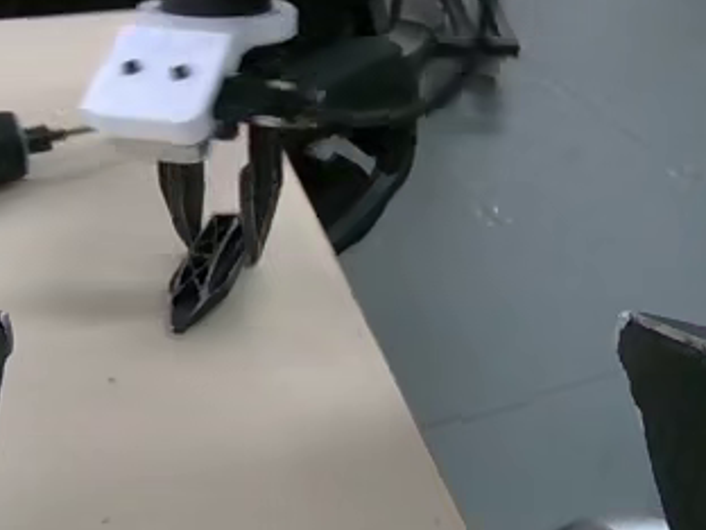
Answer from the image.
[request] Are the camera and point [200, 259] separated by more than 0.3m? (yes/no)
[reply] Yes
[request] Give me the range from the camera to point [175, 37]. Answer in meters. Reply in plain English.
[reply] The estimated depth of point [175, 37] from the camera is 0.33m.
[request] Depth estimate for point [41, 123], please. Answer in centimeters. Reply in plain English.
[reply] Point [41, 123] sits 50cm from the camera.
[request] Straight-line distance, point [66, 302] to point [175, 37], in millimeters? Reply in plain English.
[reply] Straight-line distance, point [66, 302] to point [175, 37]: 131mm.
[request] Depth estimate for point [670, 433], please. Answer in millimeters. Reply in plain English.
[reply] Looking through the camera, point [670, 433] is about 94mm away.
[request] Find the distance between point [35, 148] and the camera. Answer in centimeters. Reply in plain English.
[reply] The camera is separated from point [35, 148] by 46cm.
